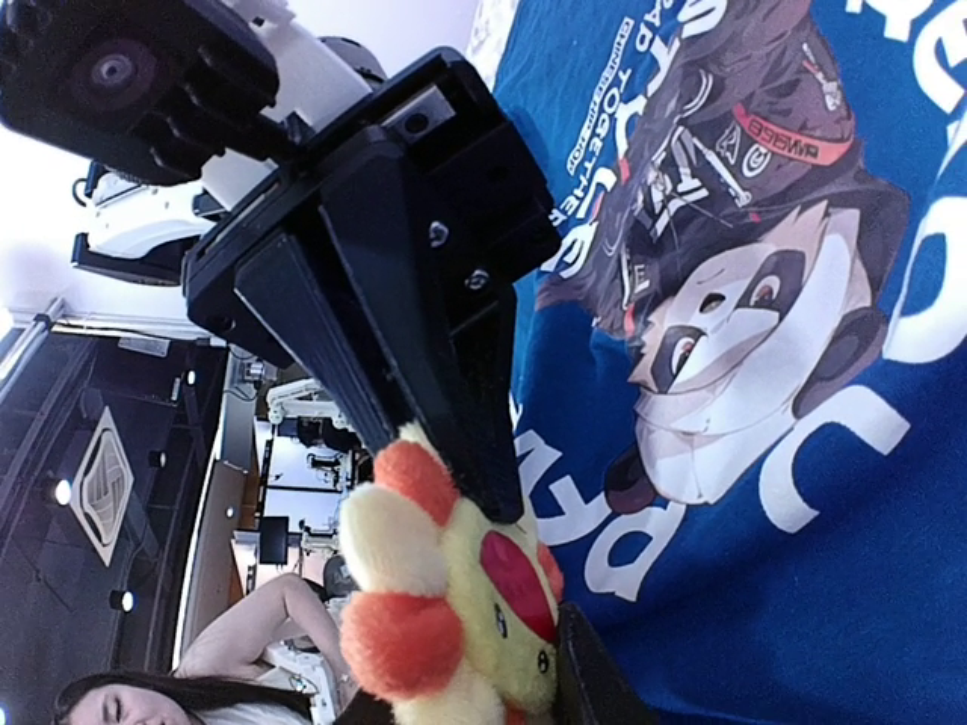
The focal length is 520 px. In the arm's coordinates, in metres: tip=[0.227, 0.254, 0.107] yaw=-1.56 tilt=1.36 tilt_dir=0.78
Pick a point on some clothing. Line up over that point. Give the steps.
Clothing: pixel (741, 363)
Going straight down, the gripper lands at: (777, 580)
Gap right in the picture ≈ -0.006 m
Gap up in the picture ≈ 0.065 m
Picture right, in the arm's axes = (cos(yaw), sin(yaw)) = (cos(-1.56), sin(-1.56)) = (0.011, -1.000)
Picture up, in the arm's axes = (-sin(yaw), cos(yaw)) = (1.000, 0.011)
Move = gap right * picture right + gap up * picture up = -0.006 * (0.011, -1.000) + 0.065 * (1.000, 0.011) = (0.065, 0.007) m
Target = tip + move = (0.227, 0.254) + (0.065, 0.007) = (0.292, 0.261) m
Distance to move = sqrt(0.065^2 + 0.007^2) = 0.065 m
Lined up before the move (within 0.02 m)? 0.065 >= 0.02, so no
